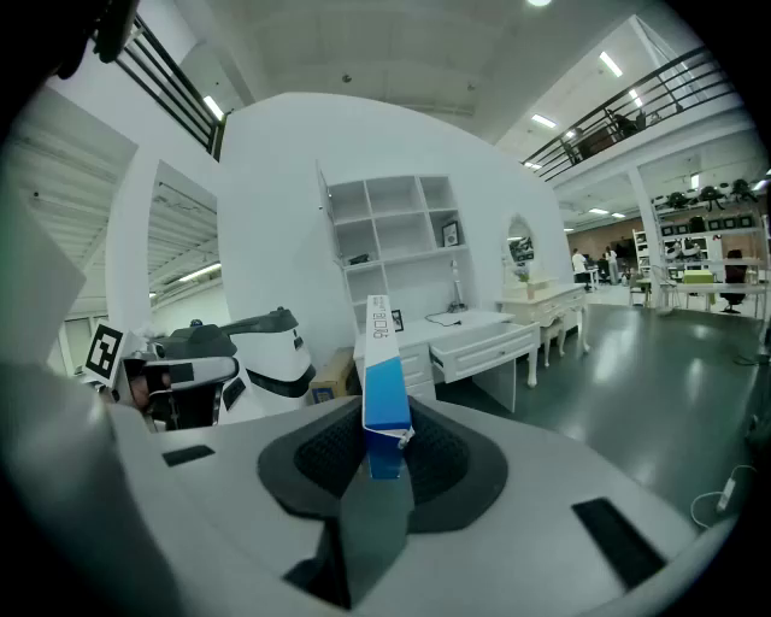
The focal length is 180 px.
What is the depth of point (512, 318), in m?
1.001
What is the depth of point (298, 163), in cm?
131.2
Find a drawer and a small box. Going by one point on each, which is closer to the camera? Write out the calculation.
Drawer: pixel (472, 352), depth ~ 76.1 cm
Small box: pixel (387, 421), depth ~ 8.3 cm
Depths: 8.3 < 76.1
Closer: small box
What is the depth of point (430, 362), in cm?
94.7
